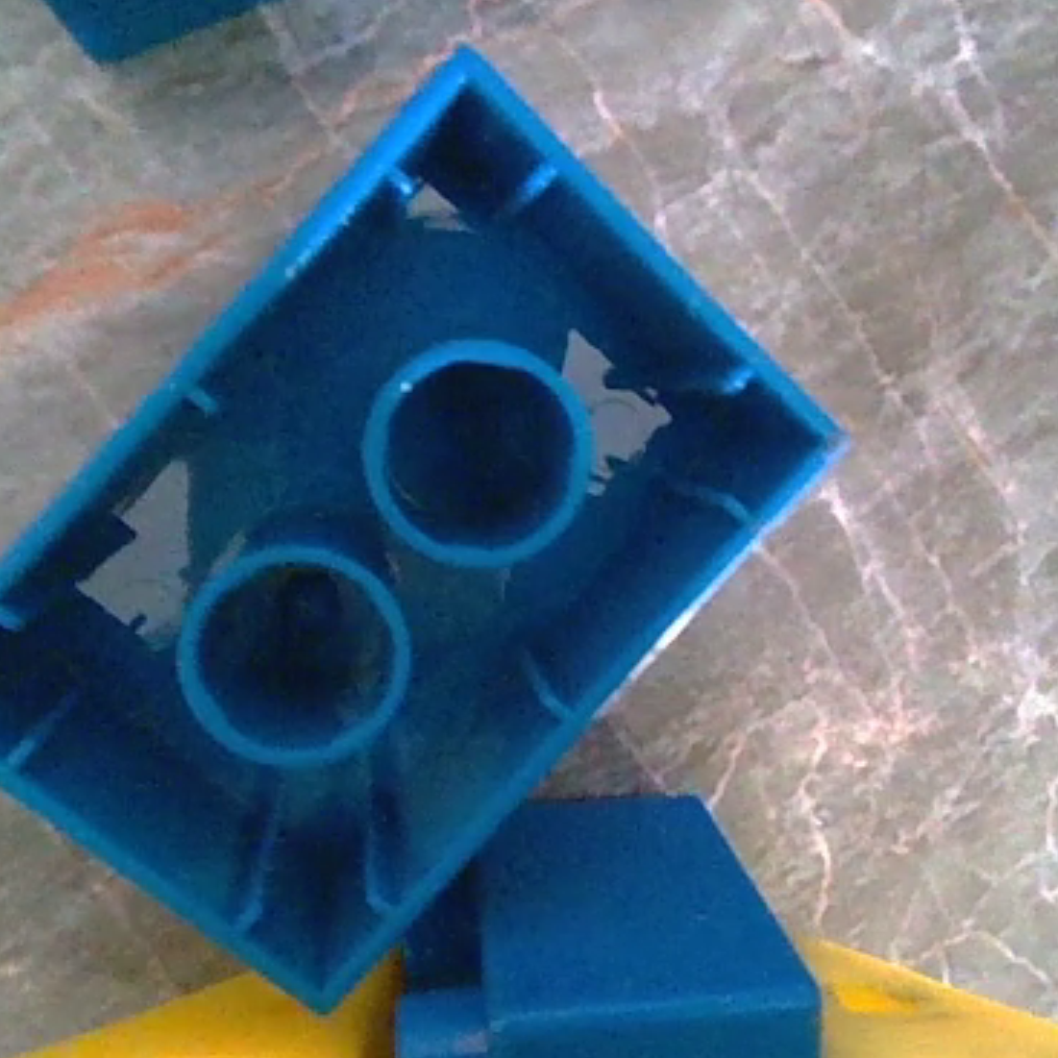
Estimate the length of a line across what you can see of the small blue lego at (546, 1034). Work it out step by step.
Actual size ≈ 2.4 cm
Opposite edges: (399, 1034), (817, 1034)
Size in the image = 817 - 399 = 418 px
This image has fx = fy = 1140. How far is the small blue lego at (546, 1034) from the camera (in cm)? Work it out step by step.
Depth = focal length × actual size / size in the image = 1140 × 2.4 / 418 = 6.5 cm
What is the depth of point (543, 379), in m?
0.066
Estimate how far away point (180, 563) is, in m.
0.082
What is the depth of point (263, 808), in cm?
8.3
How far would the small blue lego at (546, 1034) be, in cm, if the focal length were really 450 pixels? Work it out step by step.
Depth = focal length × actual size / size in the image = 450 × 2.4 / 418 = 2.6 cm
